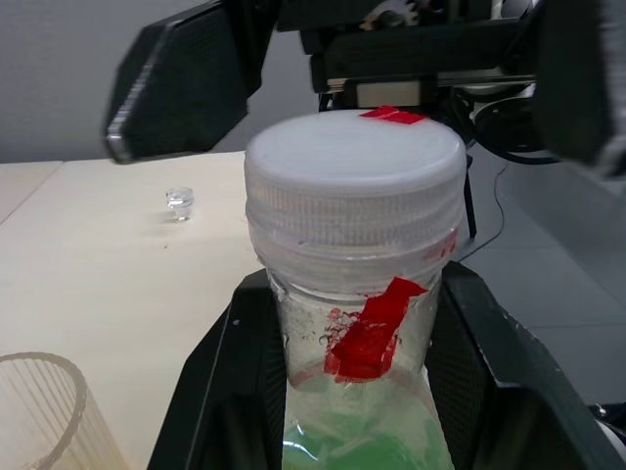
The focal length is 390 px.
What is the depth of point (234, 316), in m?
0.07
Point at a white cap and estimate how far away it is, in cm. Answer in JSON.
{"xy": [355, 196], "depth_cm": 5.3}
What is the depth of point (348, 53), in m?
0.10
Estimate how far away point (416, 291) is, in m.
0.06
